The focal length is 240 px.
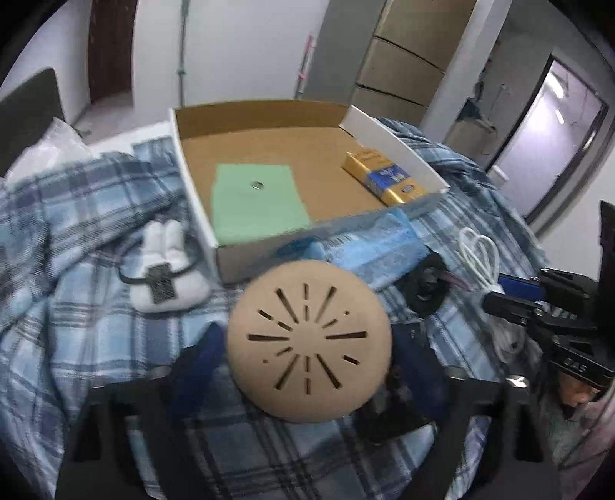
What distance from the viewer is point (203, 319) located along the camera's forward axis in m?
0.12

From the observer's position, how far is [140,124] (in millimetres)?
847

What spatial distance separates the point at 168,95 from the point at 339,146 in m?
1.12

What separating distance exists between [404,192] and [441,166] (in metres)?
0.15

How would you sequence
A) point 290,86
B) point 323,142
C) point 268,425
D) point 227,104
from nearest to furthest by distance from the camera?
1. point 268,425
2. point 227,104
3. point 323,142
4. point 290,86

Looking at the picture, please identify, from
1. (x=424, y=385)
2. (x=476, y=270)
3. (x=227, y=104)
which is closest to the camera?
(x=424, y=385)

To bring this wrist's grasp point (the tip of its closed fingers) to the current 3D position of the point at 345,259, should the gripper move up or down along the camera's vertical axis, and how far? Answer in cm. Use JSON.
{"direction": "up", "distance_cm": 3.5}

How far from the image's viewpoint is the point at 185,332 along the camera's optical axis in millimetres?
114

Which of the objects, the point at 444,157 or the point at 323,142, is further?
the point at 444,157

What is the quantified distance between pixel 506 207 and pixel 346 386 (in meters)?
0.36

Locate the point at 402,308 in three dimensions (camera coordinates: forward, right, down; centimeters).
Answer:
(15.2, 6.6, 3.4)

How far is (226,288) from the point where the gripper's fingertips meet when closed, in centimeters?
5.2

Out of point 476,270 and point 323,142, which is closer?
point 476,270

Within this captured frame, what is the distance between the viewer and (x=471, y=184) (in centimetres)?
27.7

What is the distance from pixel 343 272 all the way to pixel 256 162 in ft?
0.48

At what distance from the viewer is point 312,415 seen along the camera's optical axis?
87mm

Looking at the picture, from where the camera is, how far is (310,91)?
42.49 inches

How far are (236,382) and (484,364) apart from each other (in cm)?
19.2

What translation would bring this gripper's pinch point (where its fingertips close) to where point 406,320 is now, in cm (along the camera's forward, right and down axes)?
(1.7, 6.8, 0.7)

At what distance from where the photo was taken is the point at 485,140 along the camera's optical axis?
5.118 ft

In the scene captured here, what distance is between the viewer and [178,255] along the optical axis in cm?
11.7

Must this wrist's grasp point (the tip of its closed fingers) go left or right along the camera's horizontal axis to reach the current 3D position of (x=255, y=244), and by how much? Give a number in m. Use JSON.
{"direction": "left", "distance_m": 0.025}

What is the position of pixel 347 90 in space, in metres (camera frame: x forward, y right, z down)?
(0.846, 0.178, -0.750)

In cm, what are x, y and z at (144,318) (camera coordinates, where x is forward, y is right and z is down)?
(10.8, -9.2, 3.3)

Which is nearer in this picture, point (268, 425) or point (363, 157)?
point (268, 425)

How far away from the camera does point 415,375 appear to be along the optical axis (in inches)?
2.92

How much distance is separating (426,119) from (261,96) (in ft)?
3.39
